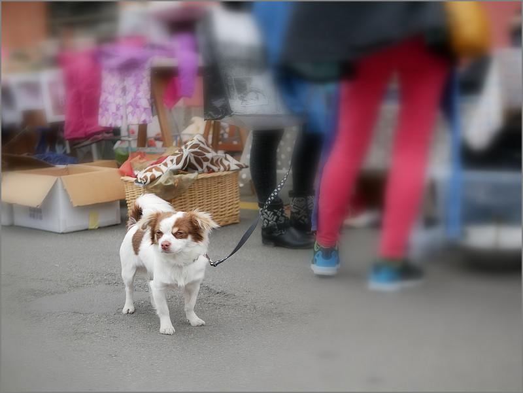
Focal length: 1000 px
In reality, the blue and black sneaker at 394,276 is 0.3 ft wide.
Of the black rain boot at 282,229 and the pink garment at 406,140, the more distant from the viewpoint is the black rain boot.
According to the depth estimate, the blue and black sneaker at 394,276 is 9.9 ft from the camera.
